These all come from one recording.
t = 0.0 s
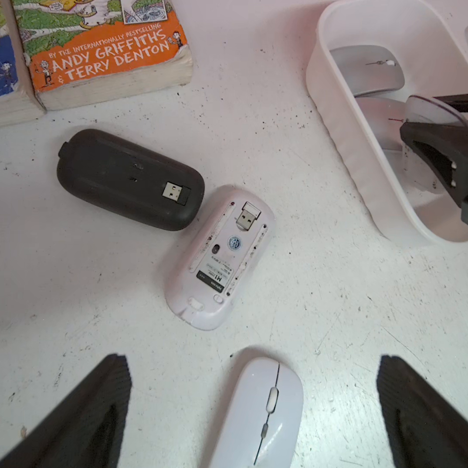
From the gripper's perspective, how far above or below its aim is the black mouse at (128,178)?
2 mm up
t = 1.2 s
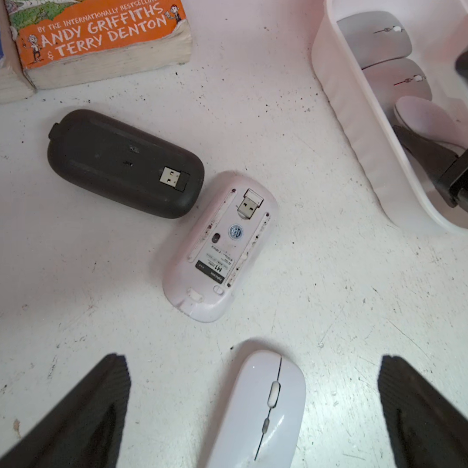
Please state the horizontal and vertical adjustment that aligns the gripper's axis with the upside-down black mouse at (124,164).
103 mm to the left, 16 mm up
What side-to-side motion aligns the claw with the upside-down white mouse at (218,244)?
33 mm to the left
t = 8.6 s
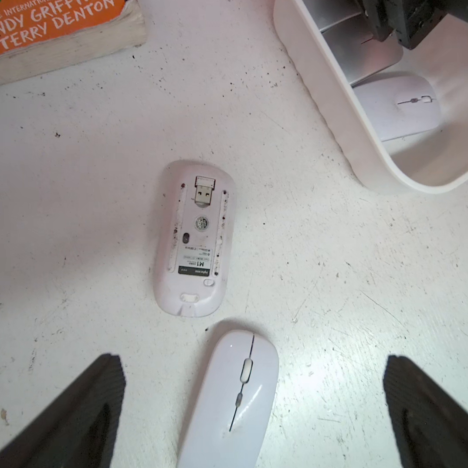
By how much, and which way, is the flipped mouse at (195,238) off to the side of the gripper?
52 mm to the left
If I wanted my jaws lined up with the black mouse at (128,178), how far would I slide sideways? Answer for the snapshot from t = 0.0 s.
106 mm to the left
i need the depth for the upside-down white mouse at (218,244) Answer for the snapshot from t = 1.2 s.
222 mm
